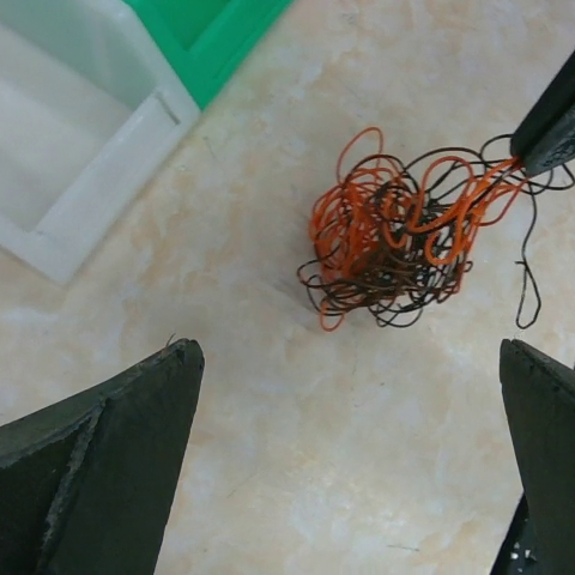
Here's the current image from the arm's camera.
### From the tips of the fingers, how far is it to the white bin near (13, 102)? Reply in plain English.
10.4 in from the fingertips.

